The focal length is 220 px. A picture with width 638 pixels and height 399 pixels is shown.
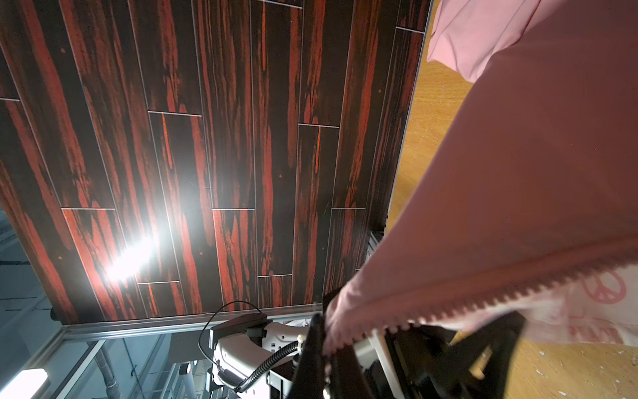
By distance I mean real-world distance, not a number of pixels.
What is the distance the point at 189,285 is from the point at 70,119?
0.48 metres

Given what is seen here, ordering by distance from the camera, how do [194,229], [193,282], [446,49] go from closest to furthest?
[446,49] < [194,229] < [193,282]

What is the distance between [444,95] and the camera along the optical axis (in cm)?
43.3

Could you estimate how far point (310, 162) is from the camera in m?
0.62

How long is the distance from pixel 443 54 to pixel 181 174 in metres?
0.62

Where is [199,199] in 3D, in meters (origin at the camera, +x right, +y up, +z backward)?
(-0.336, -0.005, -0.594)

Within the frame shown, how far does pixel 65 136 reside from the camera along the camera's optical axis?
0.48 metres

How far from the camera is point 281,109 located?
0.55m

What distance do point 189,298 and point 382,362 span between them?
73.7 centimetres

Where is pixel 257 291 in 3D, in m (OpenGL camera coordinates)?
(-0.226, -0.294, -0.746)

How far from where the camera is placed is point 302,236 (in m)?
0.70

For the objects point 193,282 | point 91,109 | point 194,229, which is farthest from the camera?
point 193,282

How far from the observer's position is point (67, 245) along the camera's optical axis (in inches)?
22.57

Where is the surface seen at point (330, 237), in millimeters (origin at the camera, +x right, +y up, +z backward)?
(17, -122, -726)

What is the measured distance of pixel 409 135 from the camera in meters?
0.54

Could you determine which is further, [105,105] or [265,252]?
[265,252]

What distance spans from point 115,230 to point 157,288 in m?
0.20

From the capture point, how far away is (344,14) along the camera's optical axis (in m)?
0.51

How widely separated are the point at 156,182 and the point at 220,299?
1.304 ft

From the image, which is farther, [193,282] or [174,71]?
[193,282]

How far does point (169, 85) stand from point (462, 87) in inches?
23.34

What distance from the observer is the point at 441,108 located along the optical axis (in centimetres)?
44.0

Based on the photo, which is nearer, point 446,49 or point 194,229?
point 446,49
